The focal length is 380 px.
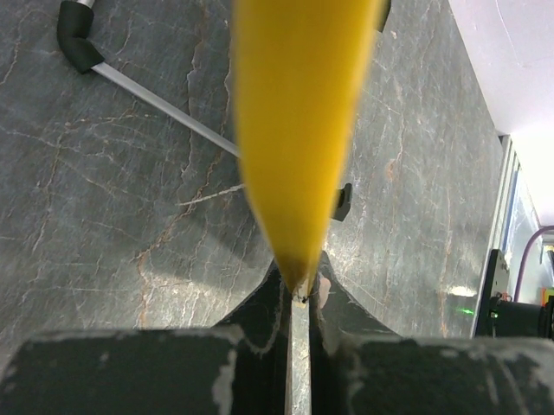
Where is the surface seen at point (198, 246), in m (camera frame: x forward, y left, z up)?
(0.188, 0.038, -0.019)

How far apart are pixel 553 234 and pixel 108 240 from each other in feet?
2.838

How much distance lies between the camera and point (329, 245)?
0.258 metres

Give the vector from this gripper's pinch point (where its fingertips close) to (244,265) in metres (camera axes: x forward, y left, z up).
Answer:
(0.059, 0.027, -0.013)

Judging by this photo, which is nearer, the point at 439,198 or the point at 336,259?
the point at 336,259

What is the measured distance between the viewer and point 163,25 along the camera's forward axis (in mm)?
178

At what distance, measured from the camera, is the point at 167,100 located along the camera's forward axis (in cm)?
17.8

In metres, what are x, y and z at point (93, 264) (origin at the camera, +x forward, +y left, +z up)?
(0.155, 0.073, -0.023)

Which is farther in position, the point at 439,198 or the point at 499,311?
the point at 499,311

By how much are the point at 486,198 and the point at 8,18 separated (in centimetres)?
53.7

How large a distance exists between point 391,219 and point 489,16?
0.337m

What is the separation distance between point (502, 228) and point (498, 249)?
0.054 m

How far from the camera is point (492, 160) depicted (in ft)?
1.738

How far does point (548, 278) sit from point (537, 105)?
44.6cm

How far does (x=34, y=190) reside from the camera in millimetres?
142

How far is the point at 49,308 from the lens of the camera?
145 millimetres

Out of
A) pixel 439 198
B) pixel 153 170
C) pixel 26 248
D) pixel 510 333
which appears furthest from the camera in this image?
pixel 510 333

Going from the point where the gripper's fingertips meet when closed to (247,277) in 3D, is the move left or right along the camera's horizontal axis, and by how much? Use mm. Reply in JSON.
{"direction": "left", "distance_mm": 26}

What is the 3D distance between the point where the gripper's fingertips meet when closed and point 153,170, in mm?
78

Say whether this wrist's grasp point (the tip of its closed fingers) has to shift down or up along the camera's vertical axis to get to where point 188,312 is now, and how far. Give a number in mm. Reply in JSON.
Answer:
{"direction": "down", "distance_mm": 32}

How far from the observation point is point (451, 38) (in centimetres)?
42.6

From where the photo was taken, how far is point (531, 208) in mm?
685

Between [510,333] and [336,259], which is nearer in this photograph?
[336,259]

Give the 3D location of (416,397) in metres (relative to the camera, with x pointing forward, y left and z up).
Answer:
(0.029, -0.011, -0.015)

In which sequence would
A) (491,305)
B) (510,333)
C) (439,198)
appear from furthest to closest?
(491,305), (510,333), (439,198)

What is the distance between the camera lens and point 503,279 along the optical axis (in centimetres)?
52.4

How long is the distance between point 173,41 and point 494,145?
0.517 m
